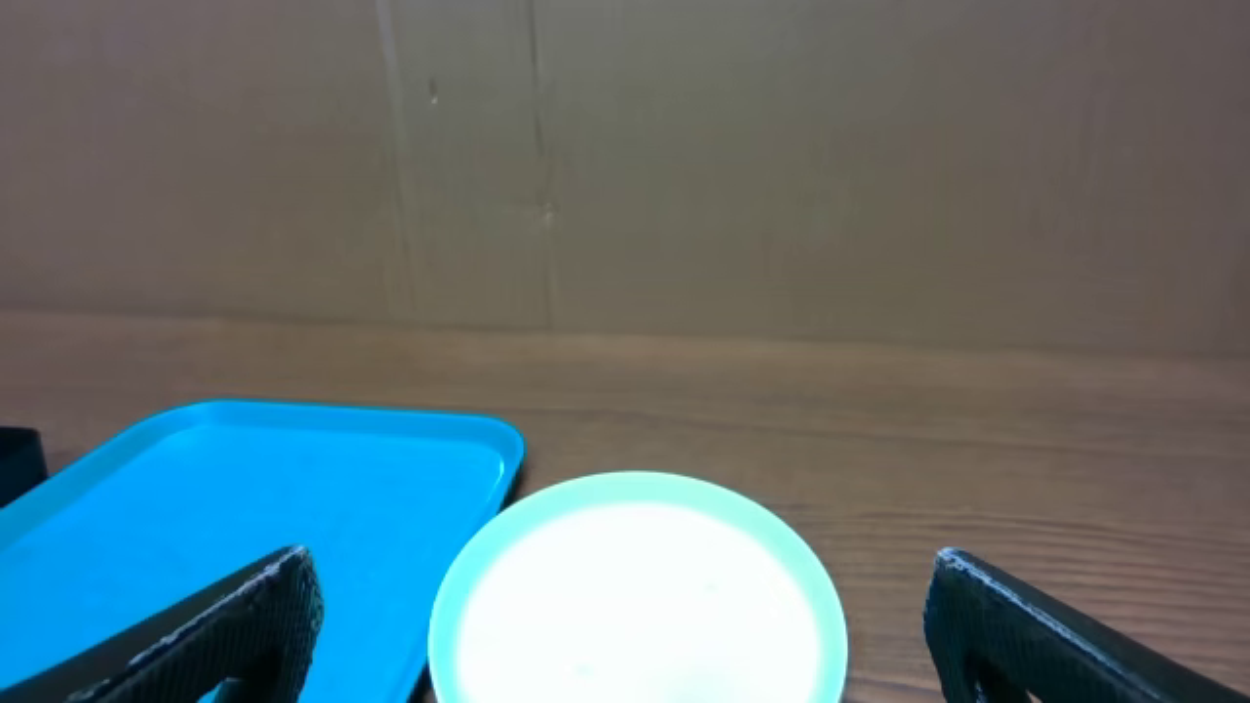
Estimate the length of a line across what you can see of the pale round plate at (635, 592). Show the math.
True span ≈ 18.3 cm
Edges: (442, 587), (833, 587)
Span in the image = 833 − 442 = 391 px
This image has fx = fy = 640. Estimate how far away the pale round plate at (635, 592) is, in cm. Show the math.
Distance from the camera = focal length × true span / span in the image = 640 × 18.3 / 391 = 30.0 cm
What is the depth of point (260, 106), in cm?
61.7
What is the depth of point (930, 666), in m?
0.289
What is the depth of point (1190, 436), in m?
0.455
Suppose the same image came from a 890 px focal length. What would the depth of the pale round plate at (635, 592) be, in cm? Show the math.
Distance from the camera = focal length × true span / span in the image = 890 × 18.3 / 391 = 41.7 cm
